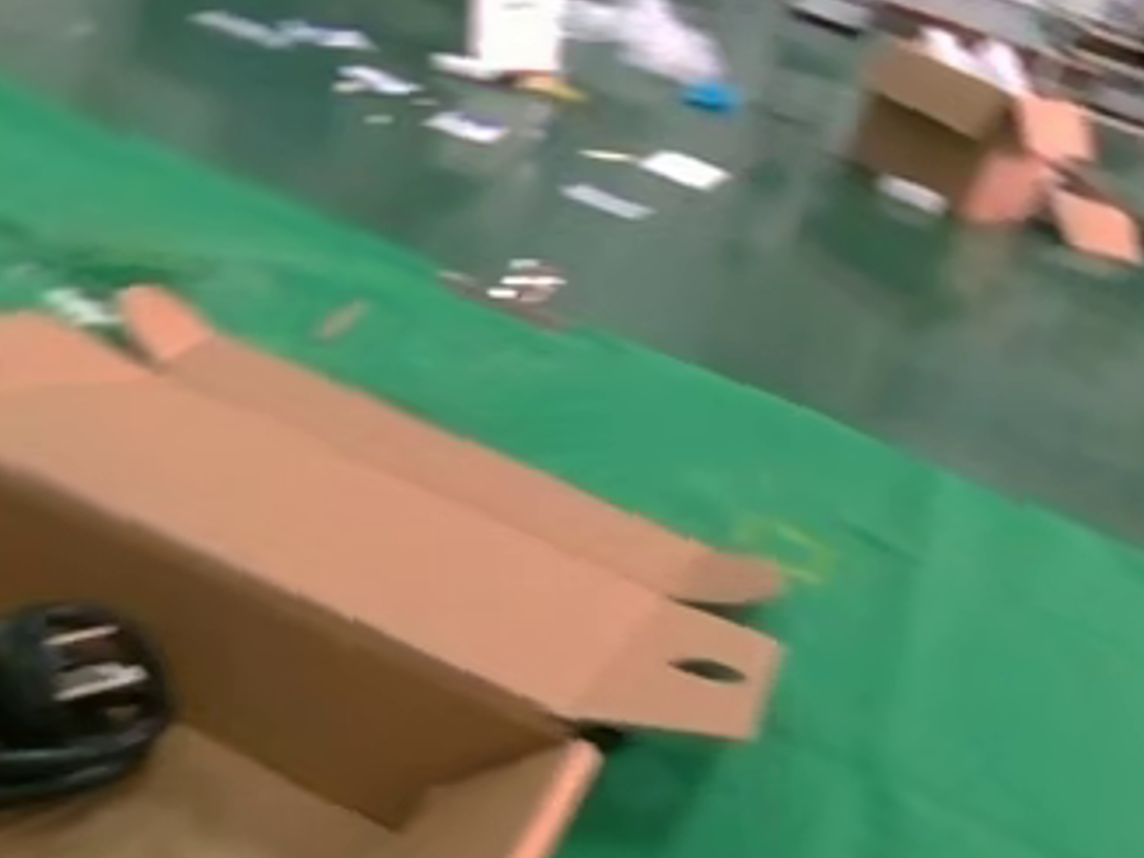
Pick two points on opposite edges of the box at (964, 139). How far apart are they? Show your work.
Physical size ~ 58.4 cm
Endpoints: (870, 100), (1054, 176)
Size in the image = sqrt((1054 - 870)**2 + (176 - 100)**2) = 199 px
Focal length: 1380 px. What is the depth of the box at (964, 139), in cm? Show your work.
Distance = focal length * physical size / size in the image = 1380 * 58.4 / 199 = 405.0 cm
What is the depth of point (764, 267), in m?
3.286
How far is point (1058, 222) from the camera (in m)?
4.158
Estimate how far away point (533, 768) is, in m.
0.352
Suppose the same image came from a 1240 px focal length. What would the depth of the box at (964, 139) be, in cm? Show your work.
Distance = focal length * physical size / size in the image = 1240 * 58.4 / 199 = 363.9 cm
